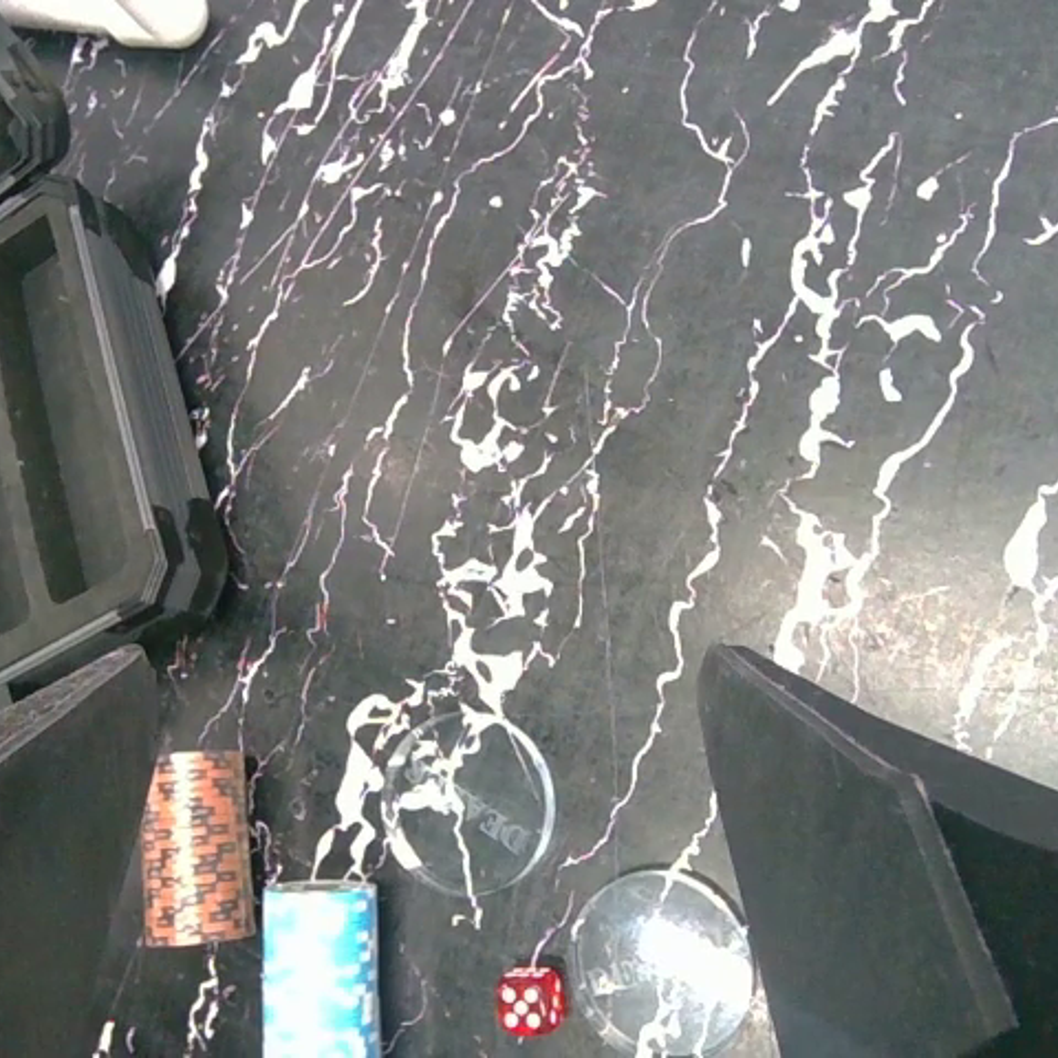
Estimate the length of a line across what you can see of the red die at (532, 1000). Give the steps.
Physical size ≈ 2.3 cm
Edges: (497, 1000), (567, 1000)
Apparent size = 567 - 497 = 70 px
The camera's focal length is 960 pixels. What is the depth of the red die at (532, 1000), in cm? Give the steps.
Distance from the camera = focal length × physical size / apparent size = 960 × 2.3 / 70 = 31.5 cm
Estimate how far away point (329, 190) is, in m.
0.418
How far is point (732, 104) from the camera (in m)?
0.347
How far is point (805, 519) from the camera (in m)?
0.312
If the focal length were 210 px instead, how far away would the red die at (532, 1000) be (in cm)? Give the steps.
Distance from the camera = focal length × physical size / apparent size = 210 × 2.3 / 70 = 6.9 cm
